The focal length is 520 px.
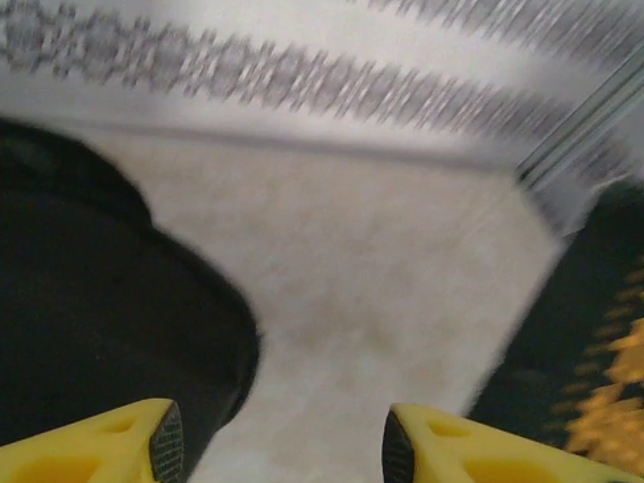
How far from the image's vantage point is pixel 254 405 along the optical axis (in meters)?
0.382

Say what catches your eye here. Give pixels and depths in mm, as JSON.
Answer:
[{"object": "dark mass", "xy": [11, 313], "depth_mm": 225}]

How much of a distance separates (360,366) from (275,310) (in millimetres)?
87

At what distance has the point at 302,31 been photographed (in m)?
0.488

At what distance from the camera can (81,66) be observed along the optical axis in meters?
0.439

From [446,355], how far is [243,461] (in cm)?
22.9

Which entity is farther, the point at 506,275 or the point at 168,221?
the point at 506,275

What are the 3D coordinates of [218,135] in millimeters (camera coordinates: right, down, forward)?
(-110, -113, 544)

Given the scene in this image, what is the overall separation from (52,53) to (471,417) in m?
0.425

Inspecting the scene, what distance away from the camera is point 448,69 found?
597 mm

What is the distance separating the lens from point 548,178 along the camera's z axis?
0.806m

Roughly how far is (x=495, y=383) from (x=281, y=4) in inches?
15.13

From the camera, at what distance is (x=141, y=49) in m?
0.446

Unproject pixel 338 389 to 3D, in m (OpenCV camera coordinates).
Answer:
(0.013, 0.120, 0.424)

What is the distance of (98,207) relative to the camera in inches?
11.37

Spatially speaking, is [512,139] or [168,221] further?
[512,139]

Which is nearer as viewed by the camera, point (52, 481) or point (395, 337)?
point (52, 481)

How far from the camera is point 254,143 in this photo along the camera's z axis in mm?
564
